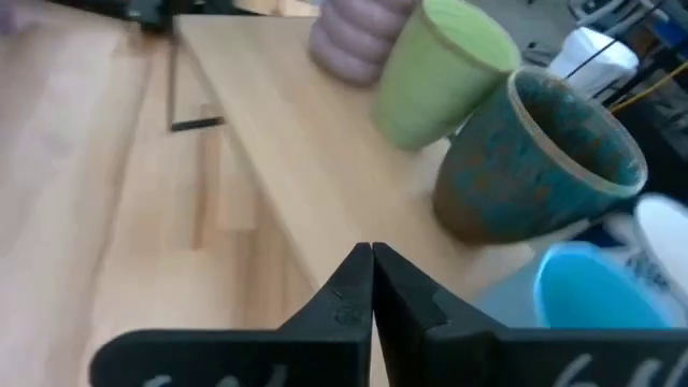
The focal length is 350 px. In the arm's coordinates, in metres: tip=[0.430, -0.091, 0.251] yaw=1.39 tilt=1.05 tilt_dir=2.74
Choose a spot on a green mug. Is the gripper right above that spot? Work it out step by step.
Green mug: pixel (455, 57)
Spot straight below the gripper: (246, 384)
Gap right in the image: about 0.067 m
Gap up in the image: about 0.154 m
Image right, in the arm's axes = (cos(yaw), sin(yaw)) = (cos(1.39), sin(1.39)) = (0.180, 0.984)
Image up, in the arm's axes = (-sin(yaw), cos(yaw)) = (-0.984, 0.180)
Move = gap right * image right + gap up * image up = 0.067 * (0.180, 0.984) + 0.154 * (-0.984, 0.180) = (-0.139, 0.094) m
Target = tip + move = (0.430, -0.091) + (-0.139, 0.094) = (0.291, 0.003) m
Length of the move = sqrt((-0.139)^2 + 0.094^2) = 0.168 m
Lined up (within 0.02 m)? 0.168 >= 0.02, so no
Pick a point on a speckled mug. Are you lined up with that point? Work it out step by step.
Speckled mug: pixel (543, 162)
Spot straight below the gripper: (246, 384)
Gap right in the image: about 0.103 m
Gap up in the image: about 0.073 m
Image right, in the arm's axes = (cos(yaw), sin(yaw)) = (cos(1.39), sin(1.39)) = (0.180, 0.984)
Image up, in the arm's axes = (-sin(yaw), cos(yaw)) = (-0.984, 0.180)
Move = gap right * image right + gap up * image up = 0.103 * (0.180, 0.984) + 0.073 * (-0.984, 0.180) = (-0.053, 0.114) m
Target = tip + move = (0.430, -0.091) + (-0.053, 0.114) = (0.377, 0.023) m
Length of the move = sqrt((-0.053)^2 + 0.114^2) = 0.126 m
Lined up (within 0.02 m)? 0.126 >= 0.02, so no
